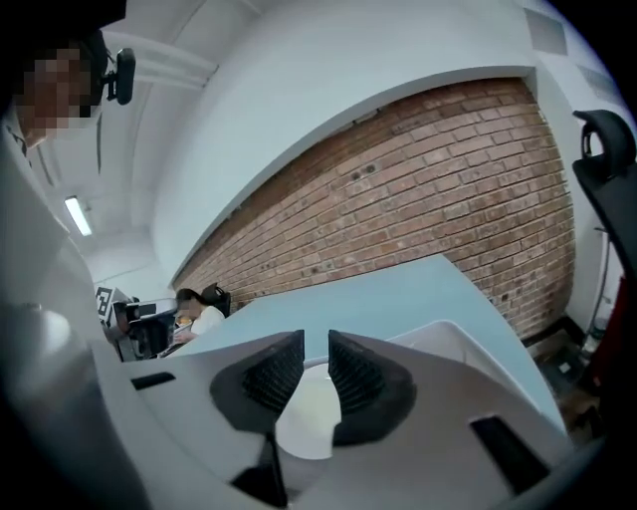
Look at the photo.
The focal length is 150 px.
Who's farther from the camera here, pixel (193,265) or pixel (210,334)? pixel (193,265)
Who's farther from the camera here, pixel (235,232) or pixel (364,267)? pixel (235,232)
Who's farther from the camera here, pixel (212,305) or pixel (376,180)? pixel (212,305)
